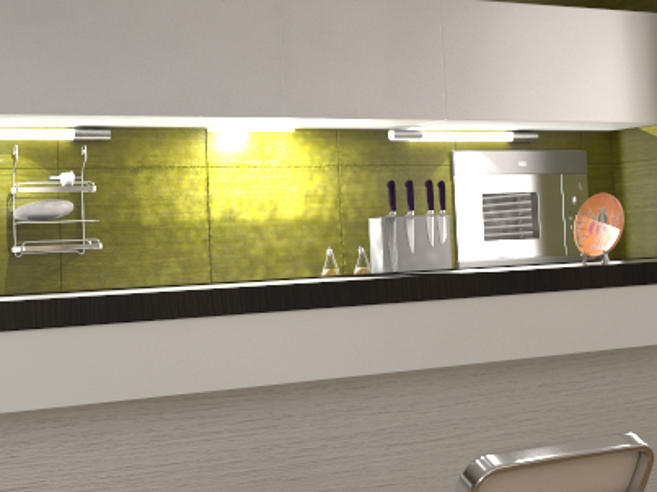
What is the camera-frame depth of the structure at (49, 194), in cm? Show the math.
Edges: (82, 145), (82, 254)
Actual size across the line of sight ≈ 33.8 cm
Size in pixels = 254 - 145 = 109 px
Focal length ≈ 1450 px
Distance from the camera = focal length × actual size / size in pixels = 1450 × 33.8 / 109 = 449.6 cm
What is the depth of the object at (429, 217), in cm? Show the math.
Edges: (429, 179), (431, 247)
Actual size across the line of sight ≈ 24.3 cm
Size in pixels = √((431 - 429)² + (247 - 179)²) = 68 px
Distance from the camera = focal length × actual size / size in pixels = 1450 × 24.3 / 68 = 518.2 cm
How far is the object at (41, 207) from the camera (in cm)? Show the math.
Edges: (16, 209), (74, 207)
Actual size across the line of sight ≈ 17.7 cm
Size in pixels = √((74 - 16)² + (209 - 207)²) = 58 px
Distance from the camera = focal length × actual size / size in pixels = 1450 × 17.7 / 58 = 442.5 cm
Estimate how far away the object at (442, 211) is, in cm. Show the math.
Edges: (443, 180), (442, 243)
Actual size across the line of sight ≈ 22.8 cm
Size in pixels = √((443 - 442)² + (243 - 180)²) = 63 px
Distance from the camera = focal length × actual size / size in pixels = 1450 × 22.8 / 63 = 524.8 cm
